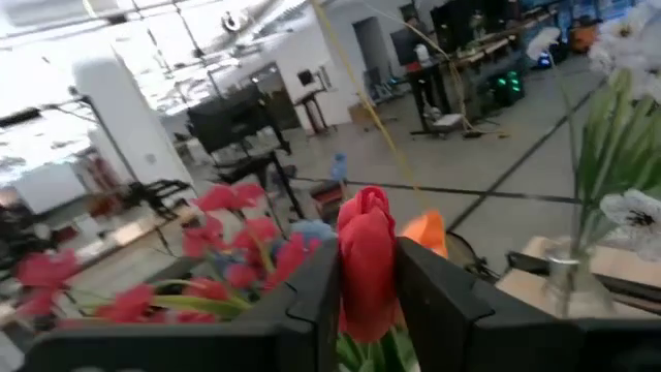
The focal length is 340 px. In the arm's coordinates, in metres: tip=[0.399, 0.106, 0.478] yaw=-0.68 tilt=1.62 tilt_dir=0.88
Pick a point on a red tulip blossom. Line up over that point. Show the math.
Red tulip blossom: pixel (367, 259)
Spot straight below the gripper: (364, 247)
Offset right in the picture ≈ 0.001 m
Offset up in the picture ≈ -0.016 m
Picture right, in the arm's axes = (cos(yaw), sin(yaw)) = (cos(-0.68), sin(-0.68)) = (0.778, -0.629)
Picture up, in the arm's axes = (-sin(yaw), cos(yaw)) = (0.629, 0.778)
Move = offset right · picture right + offset up · picture up = 0.001 · (0.778, -0.629) + (-0.016) · (0.629, 0.778) = (-0.009, -0.013) m
Target = tip + move = (0.399, 0.106) + (-0.009, -0.013) = (0.390, 0.093) m
Length of the move = √((-0.009)² + (-0.013)²) = 0.016 m
Lined up before the move (within 0.02 m)? 0.016 < 0.02, so yes
